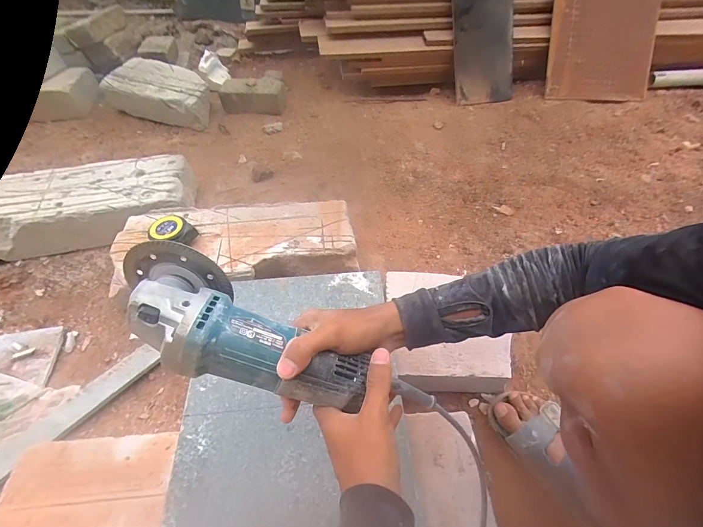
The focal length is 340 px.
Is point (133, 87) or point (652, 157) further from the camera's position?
point (133, 87)

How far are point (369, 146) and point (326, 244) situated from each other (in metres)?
0.612

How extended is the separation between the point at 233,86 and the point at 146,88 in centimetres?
28.3

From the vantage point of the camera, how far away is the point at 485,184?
97.4 centimetres

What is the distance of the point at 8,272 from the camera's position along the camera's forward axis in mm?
744

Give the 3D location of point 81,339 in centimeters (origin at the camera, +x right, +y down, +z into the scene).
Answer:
(-51.0, 14.4, 65.6)

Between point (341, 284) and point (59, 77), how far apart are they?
4.352ft

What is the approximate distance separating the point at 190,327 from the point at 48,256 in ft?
2.378

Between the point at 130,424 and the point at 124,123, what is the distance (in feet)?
3.626

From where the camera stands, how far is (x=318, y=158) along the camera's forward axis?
1.098 metres

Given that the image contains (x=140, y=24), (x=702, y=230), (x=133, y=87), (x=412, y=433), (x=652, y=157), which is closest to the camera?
(x=702, y=230)

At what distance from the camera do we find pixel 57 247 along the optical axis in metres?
0.757

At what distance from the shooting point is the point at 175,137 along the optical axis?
3.737ft

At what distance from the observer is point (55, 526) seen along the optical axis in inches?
16.11

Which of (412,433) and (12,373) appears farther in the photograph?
(12,373)

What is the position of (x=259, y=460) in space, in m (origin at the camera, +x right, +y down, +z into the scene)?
(-0.116, 0.251, 0.440)

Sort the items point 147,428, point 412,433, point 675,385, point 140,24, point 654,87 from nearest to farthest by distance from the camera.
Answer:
point 675,385, point 412,433, point 147,428, point 654,87, point 140,24

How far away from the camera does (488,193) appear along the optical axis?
0.943 m

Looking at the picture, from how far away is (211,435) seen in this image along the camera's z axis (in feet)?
1.504

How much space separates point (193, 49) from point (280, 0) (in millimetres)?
1161

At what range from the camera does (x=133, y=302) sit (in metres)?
0.290

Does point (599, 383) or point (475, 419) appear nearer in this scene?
point (599, 383)

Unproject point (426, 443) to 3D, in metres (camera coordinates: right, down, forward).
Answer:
(0.101, 0.242, 0.462)
